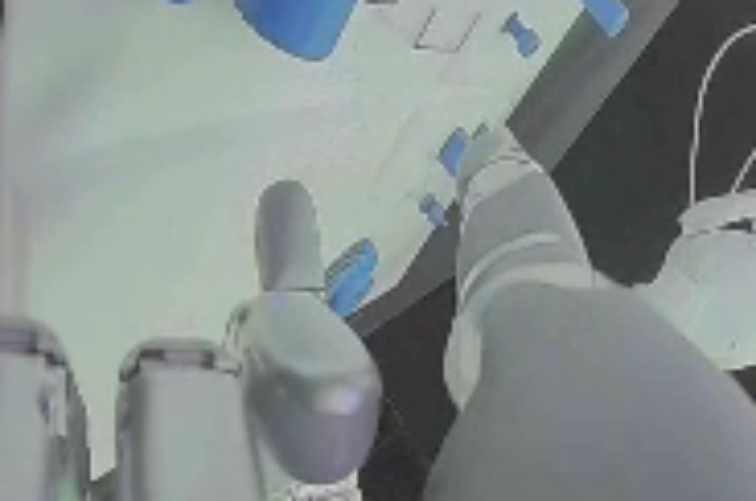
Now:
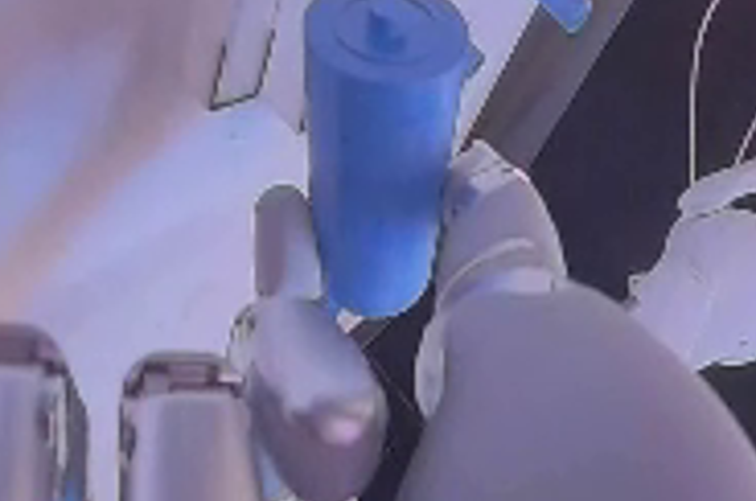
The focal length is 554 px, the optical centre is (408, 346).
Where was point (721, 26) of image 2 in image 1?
[723, 75]
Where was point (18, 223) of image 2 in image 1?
[216, 39]
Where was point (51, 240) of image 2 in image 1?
[228, 68]
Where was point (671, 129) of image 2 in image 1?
[672, 160]
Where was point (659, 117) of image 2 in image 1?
[659, 155]
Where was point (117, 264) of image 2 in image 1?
[257, 119]
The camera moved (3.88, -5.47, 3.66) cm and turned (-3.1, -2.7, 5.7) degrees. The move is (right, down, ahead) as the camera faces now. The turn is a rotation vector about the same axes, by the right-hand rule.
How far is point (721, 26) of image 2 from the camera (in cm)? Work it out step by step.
Match in image 1: (723, 75)
Lens distortion: too large to triangulate
Estimated depth ~ 60.0 cm
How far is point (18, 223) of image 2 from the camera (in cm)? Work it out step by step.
Match in image 1: (216, 39)
Lens distortion: too large to triangulate
Estimated depth ~ 12.0 cm
